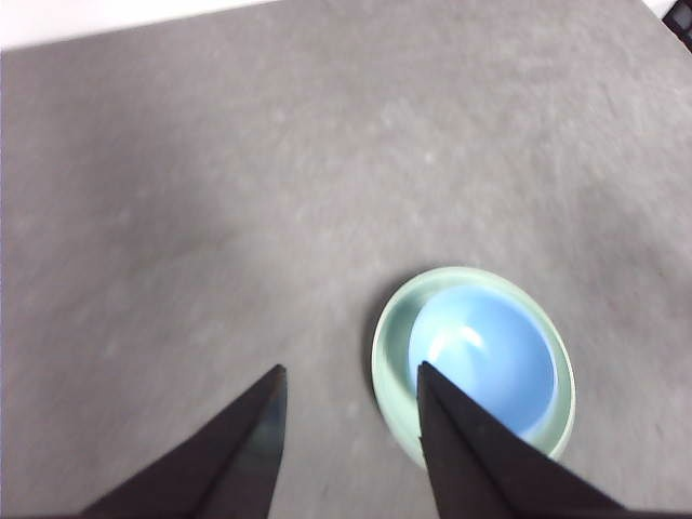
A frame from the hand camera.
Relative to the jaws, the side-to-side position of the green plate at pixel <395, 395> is 3.6 cm right.
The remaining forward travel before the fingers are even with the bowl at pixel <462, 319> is 32.6 cm.
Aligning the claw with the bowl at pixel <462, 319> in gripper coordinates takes 10.5 cm right and 15.2 cm down.
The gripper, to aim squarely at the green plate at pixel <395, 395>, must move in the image down.
